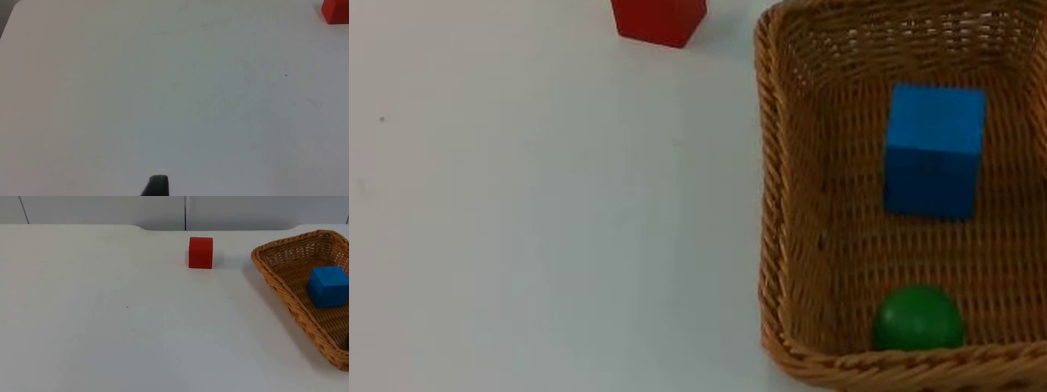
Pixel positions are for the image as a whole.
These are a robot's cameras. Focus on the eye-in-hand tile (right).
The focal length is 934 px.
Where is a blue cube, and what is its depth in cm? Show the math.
Position in the image: (934, 151)
Edge pixels: (926, 215), (940, 86)
Span in the image = √((940 - 926)² + (215 - 86)²) = 130 px
Actual span ≈ 7.0 cm
Distance = focal length · actual span / span in the image = 934 · 7.0 / 130 = 50.3 cm
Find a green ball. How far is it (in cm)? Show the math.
Position in the image: (918, 320)
Edge pixels: (873, 320), (960, 315)
Span in the image = √((960 - 873)² + (320 - 315)²) = 87 px
Actual span ≈ 4.1 cm
Distance = focal length · actual span / span in the image = 934 · 4.1 / 87 = 44.0 cm
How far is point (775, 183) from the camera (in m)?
0.480
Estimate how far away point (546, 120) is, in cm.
60.5
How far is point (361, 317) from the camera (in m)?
0.507
